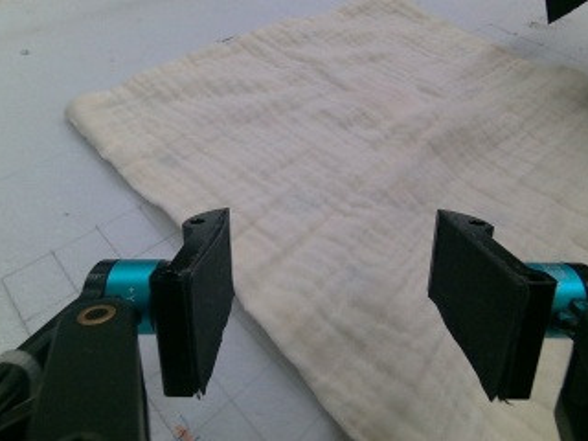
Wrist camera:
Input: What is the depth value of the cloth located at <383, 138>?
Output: The depth is 23.4cm.
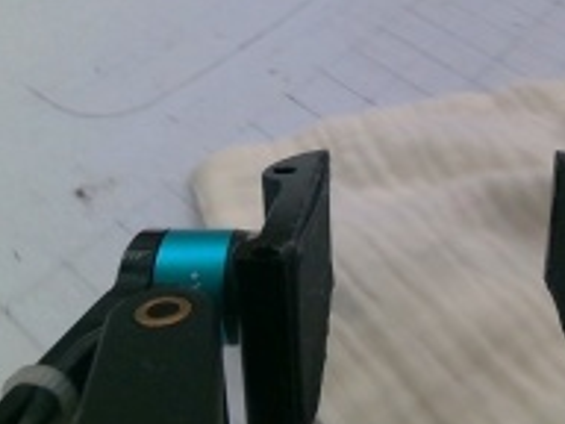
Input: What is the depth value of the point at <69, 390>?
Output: The depth is 6.9cm.
